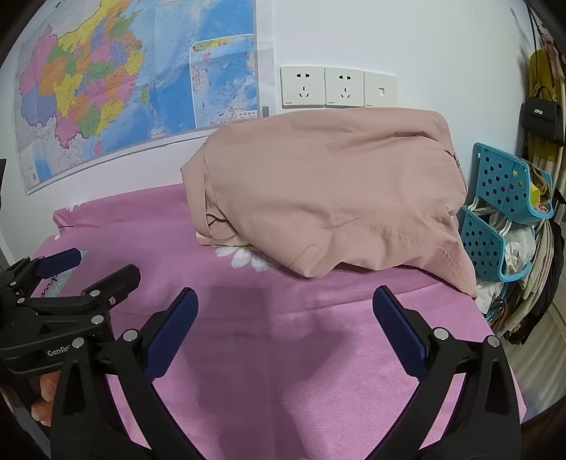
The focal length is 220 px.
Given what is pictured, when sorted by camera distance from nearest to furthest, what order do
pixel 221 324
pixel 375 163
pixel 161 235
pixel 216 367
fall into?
pixel 216 367 < pixel 221 324 < pixel 375 163 < pixel 161 235

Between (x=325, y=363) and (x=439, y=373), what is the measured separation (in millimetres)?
151

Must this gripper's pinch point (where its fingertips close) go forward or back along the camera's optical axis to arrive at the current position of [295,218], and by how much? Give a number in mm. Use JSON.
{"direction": "forward", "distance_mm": 102}

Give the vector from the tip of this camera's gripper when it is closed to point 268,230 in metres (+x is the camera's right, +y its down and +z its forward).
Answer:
(-0.017, -0.037, 0.104)

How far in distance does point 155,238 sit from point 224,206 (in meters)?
0.169

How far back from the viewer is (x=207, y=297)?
0.793 ft

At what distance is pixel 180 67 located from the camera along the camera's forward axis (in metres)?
0.298

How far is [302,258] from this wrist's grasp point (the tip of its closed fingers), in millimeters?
91

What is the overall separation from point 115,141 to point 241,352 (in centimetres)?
49.9

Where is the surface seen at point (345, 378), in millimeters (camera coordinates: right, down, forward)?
(56, 135, 161)

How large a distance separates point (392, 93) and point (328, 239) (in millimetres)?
373

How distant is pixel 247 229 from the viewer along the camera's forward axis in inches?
9.58

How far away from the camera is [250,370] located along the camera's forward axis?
17.2 centimetres

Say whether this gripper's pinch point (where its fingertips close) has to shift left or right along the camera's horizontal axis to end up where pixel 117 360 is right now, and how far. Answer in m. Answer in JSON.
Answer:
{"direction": "left", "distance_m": 0.059}

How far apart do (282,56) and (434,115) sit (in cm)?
30.6

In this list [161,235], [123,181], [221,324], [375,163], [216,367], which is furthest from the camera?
[123,181]

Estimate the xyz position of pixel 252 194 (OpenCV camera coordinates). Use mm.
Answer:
(-36, -42, 248)

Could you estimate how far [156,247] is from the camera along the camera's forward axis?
0.317m

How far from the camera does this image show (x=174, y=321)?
3.25 inches

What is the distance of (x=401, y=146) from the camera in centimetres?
27.4

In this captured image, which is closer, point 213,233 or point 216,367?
point 216,367

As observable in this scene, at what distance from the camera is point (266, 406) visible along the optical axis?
14.4cm

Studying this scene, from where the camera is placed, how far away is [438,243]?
0.220 meters

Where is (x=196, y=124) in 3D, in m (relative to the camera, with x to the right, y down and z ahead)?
(-0.174, -0.210, 0.376)

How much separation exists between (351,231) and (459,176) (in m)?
0.222

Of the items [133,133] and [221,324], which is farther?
[133,133]

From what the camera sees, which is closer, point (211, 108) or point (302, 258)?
point (302, 258)
